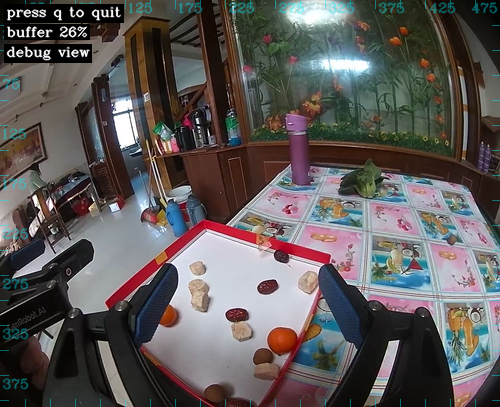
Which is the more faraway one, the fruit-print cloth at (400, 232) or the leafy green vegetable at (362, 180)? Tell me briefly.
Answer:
The leafy green vegetable is the more distant one.
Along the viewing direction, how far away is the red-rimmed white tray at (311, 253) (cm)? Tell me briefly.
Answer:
Around 29.2 cm.
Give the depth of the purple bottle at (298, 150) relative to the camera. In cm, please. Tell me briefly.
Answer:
Roughly 54.3 cm from the viewpoint.
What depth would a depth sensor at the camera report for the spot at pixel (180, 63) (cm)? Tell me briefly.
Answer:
337.9 cm from the camera.
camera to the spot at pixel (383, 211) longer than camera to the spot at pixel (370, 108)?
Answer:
no
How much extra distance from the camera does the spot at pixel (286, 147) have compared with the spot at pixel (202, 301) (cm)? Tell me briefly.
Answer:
The spot at pixel (286, 147) sits 112.5 cm further back.
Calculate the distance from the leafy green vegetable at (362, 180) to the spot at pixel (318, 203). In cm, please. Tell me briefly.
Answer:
Around 13.5 cm, point to point.
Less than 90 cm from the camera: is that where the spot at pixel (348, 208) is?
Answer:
yes
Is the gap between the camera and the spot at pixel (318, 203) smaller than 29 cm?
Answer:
no
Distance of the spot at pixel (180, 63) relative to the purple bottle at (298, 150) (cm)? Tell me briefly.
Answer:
Roughly 471.9 cm in a straight line.
